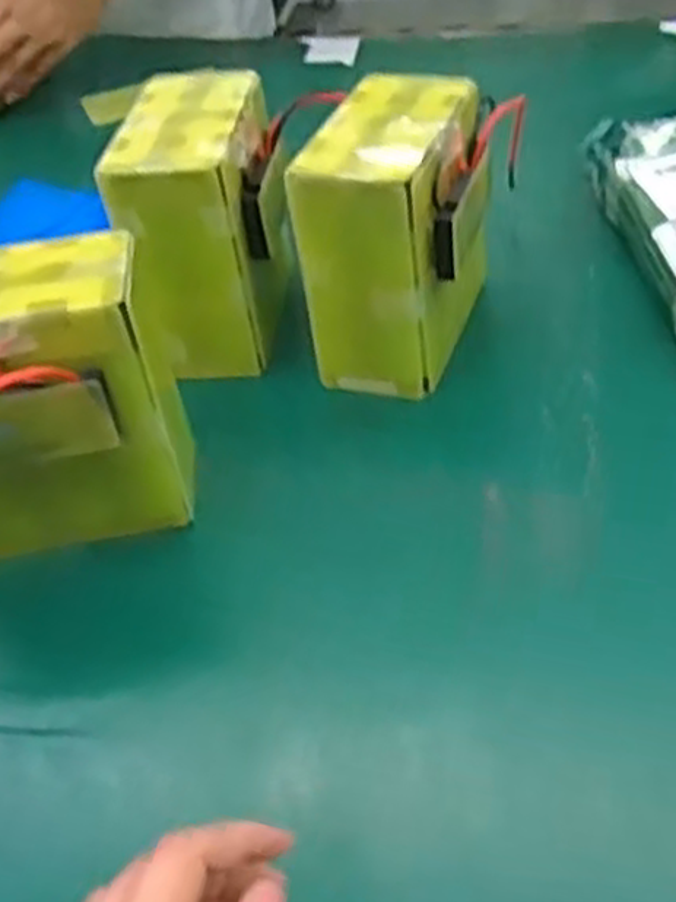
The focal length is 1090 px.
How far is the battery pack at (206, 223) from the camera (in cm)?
70.1
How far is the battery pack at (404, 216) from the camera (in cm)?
67.7
